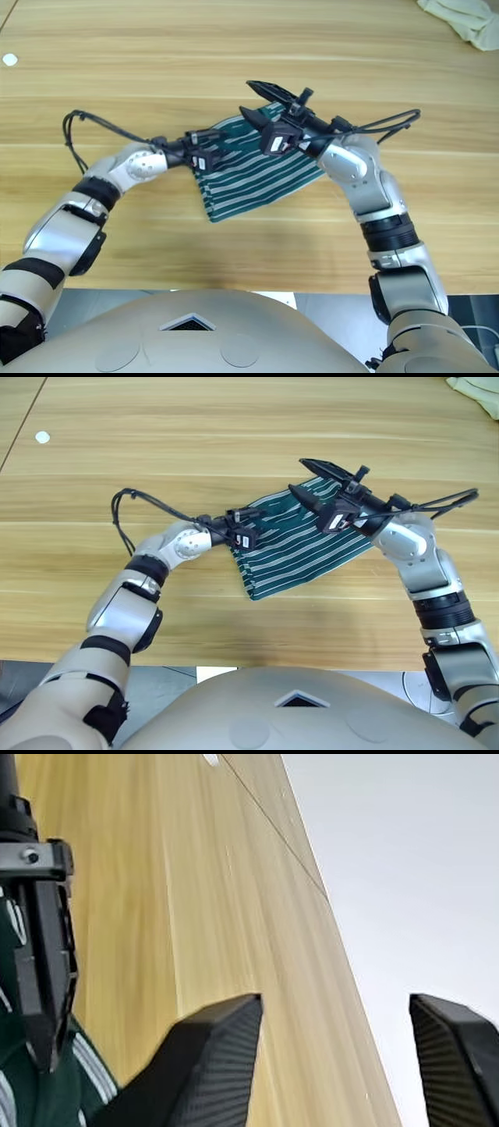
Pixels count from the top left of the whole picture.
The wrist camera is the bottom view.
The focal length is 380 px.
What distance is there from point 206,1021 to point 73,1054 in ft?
0.606

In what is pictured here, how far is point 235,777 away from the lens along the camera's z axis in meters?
0.606

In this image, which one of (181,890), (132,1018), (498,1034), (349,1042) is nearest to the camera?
(498,1034)

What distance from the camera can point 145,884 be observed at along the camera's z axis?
1.071 feet

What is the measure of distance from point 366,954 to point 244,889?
1.021ft

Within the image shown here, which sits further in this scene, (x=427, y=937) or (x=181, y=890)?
(x=427, y=937)

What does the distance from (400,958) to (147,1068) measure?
0.644 m

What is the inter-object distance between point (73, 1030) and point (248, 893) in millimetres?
287

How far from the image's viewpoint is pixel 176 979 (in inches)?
12.03

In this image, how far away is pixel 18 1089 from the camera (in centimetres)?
19.5

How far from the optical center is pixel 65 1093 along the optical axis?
21.4 cm

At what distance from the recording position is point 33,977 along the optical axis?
178 mm

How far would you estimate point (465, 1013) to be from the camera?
72mm

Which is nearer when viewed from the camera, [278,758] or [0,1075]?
[0,1075]

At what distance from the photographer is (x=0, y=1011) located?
0.673 ft

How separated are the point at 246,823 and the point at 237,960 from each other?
256 millimetres

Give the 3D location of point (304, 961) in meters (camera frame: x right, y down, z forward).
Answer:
(0.081, 0.031, 0.548)

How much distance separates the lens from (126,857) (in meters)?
0.322

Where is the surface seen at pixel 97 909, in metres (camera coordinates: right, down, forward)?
(-0.103, -0.020, 0.279)

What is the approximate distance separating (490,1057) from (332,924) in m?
0.676

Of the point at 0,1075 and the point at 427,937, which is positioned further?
the point at 427,937

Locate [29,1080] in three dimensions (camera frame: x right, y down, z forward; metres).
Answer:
(-0.111, 0.072, 0.201)

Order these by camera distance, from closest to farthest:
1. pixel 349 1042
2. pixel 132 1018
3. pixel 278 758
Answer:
pixel 132 1018 < pixel 349 1042 < pixel 278 758
